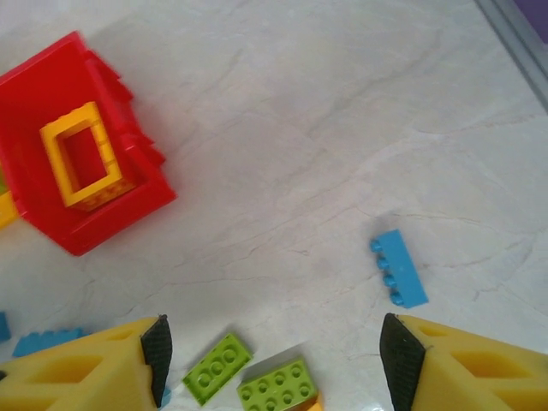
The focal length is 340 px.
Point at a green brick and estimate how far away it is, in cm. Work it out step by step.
Position in the image: (227, 359)
Edges: (191, 394), (242, 343)
Apparent size = √((242 - 191)² + (394 - 343)²) = 72 px
Real size ≈ 6.6 cm
Distance = focal length · real size / apparent size = 340 · 6.6 / 72 = 31.2 cm
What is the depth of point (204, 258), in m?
0.338
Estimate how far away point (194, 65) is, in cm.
38.0
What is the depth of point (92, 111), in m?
0.348
